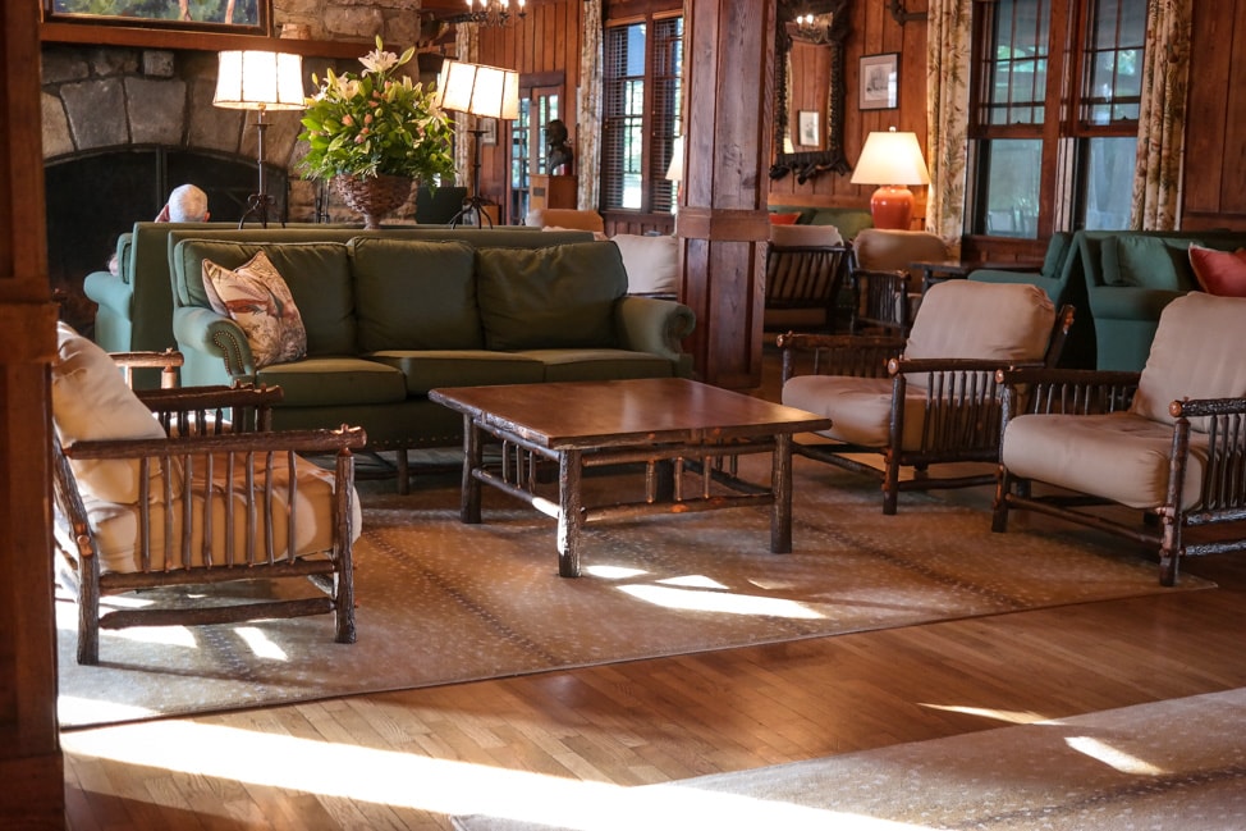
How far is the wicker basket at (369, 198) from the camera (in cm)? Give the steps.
Edge pixels: (335, 183), (414, 183)
Physical size ≈ 34.7 cm
Size in pixels = 414 - 335 = 79 px
Focal length ≈ 1450 px
Distance = focal length · physical size / size in pixels = 1450 · 34.7 / 79 = 636.9 cm
